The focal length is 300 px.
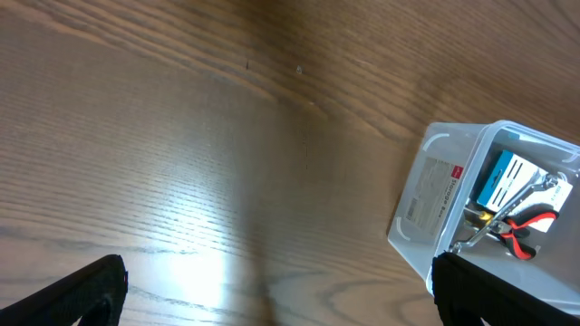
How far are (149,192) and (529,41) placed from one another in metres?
0.489

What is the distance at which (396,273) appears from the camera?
403 millimetres

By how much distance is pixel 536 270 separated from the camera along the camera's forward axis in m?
0.458

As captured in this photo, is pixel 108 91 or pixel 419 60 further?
pixel 419 60

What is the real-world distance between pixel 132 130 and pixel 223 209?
120mm

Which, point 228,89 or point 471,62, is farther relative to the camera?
point 471,62

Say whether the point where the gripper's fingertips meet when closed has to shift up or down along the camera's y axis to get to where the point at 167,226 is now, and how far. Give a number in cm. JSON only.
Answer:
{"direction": "down", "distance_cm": 3.3}

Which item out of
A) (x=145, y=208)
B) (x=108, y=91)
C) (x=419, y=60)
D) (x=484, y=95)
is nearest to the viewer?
(x=108, y=91)

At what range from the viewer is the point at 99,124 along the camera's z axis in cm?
27.3

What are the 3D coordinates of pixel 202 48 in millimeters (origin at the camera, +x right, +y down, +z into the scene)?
(-86, -111, 280)

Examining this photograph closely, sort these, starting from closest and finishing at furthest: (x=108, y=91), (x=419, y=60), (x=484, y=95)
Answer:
(x=108, y=91), (x=419, y=60), (x=484, y=95)

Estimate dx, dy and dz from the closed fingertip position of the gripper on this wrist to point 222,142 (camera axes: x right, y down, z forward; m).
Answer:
(-0.071, -0.056, 0.210)

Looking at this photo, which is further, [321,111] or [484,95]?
[484,95]

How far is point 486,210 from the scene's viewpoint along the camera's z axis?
0.388 m

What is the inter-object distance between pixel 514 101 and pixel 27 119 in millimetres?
546

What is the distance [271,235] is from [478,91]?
0.315m

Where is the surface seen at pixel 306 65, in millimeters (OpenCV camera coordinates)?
(15, -103, 308)

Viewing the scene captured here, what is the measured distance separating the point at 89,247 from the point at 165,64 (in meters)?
0.200

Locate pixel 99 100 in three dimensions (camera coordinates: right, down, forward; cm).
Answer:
(-17.8, -5.8, 26.9)

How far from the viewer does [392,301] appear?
414 millimetres

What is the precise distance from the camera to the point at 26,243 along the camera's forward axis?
0.925ft

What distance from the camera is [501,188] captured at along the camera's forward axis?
378mm

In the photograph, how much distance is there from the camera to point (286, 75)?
0.306m

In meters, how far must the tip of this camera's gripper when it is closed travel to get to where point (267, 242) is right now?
0.257

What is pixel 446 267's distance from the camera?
81mm

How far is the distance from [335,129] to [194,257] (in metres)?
0.214

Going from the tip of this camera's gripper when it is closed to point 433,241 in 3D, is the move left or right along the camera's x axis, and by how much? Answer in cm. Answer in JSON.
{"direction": "right", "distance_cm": 14.2}
